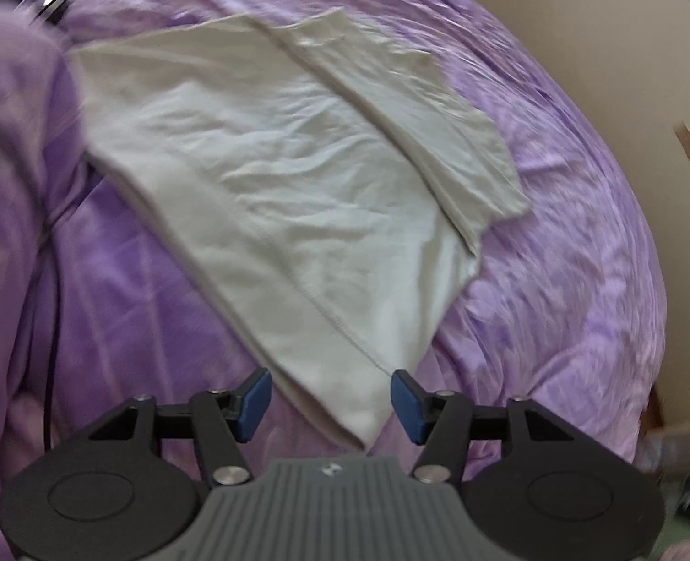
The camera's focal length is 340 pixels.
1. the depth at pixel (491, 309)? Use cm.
39.8 cm.
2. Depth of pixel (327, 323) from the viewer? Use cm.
22.2 cm.
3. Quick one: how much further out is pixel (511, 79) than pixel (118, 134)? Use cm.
55.2 cm.
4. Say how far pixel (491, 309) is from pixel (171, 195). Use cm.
36.7 cm.
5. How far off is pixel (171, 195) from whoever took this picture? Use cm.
20.3 cm.
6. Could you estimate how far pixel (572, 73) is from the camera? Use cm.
132.6 cm.
